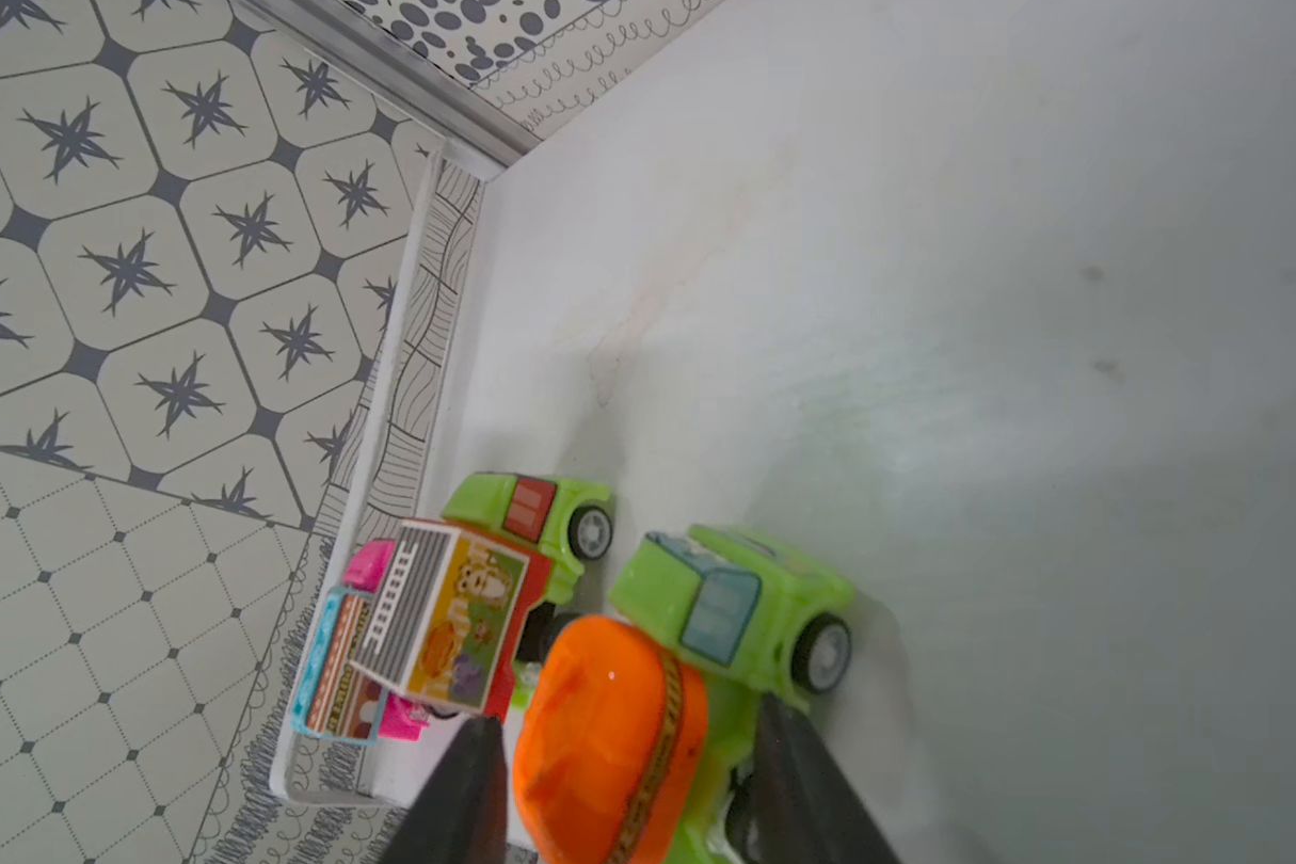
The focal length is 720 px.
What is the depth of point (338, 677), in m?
0.161
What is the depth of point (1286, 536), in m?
0.079
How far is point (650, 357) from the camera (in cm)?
17.3
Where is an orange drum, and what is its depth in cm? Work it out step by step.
Location: (613, 734)
Endpoints: (523, 724), (690, 782)
Size in the image = sqrt((690 - 523)^2 + (782 - 724)^2) = 177 px
Actual size: about 2.5 cm
Distance from the camera = focal length * actual size / size in the image = 720 * 2.5 / 177 = 10.2 cm
